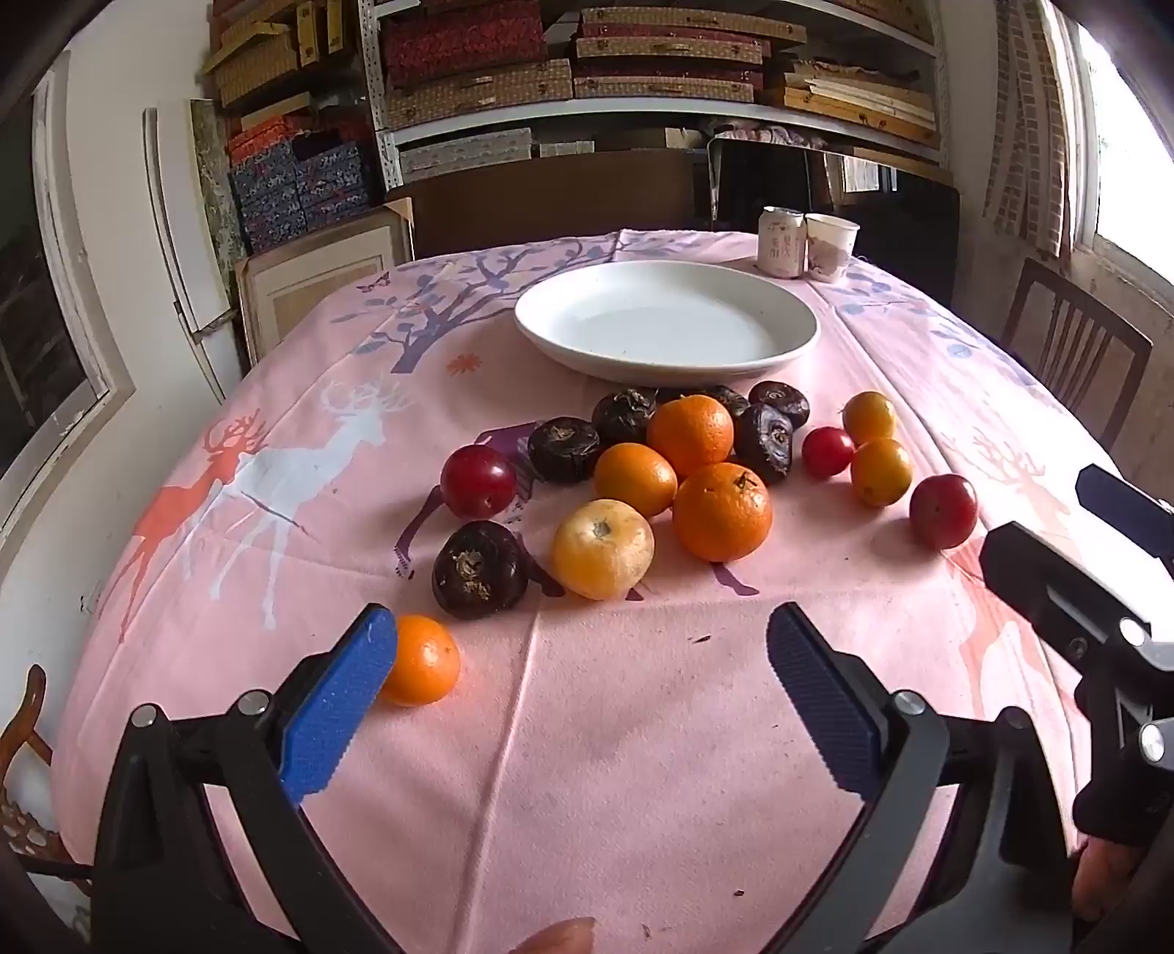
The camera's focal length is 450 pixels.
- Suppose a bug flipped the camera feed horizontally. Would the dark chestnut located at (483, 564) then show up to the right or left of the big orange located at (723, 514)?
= right
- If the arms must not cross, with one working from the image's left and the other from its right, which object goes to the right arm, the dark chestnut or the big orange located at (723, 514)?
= the big orange
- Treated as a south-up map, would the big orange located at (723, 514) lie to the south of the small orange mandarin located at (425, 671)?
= yes
